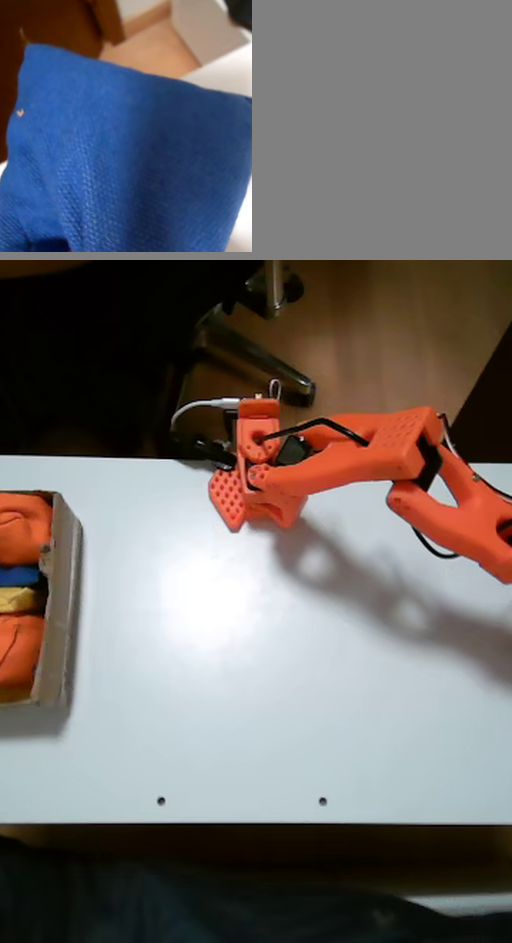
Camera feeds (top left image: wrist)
Q1. The spot at pixel (156,30) — depth?
A1. Approximately 76.0 cm

Q2. For this photo, is the spot at pixel (234,83) or the spot at pixel (155,36) closer to the camera?
A2. The spot at pixel (234,83)

Q3. I want to know how far the spot at pixel (152,39) is from the camera.
A3. Approximately 75.6 cm

Q4. At what distance from the camera does the spot at pixel (152,13) appear?
A4. Approximately 72.2 cm

Q5. Estimate depth: the spot at pixel (217,71).
A5. Approximately 10.1 cm

Q6. How far does the spot at pixel (244,92) lie from the point of view of this shot?
A6. Approximately 9.7 cm

Q7. Let me check the distance from the spot at pixel (155,36) to the spot at pixel (217,71).
A7. Approximately 69.8 cm

Q8. Find the real distance, not the image one, between the spot at pixel (152,39) and the spot at pixel (244,92).
A8. Approximately 70.0 cm

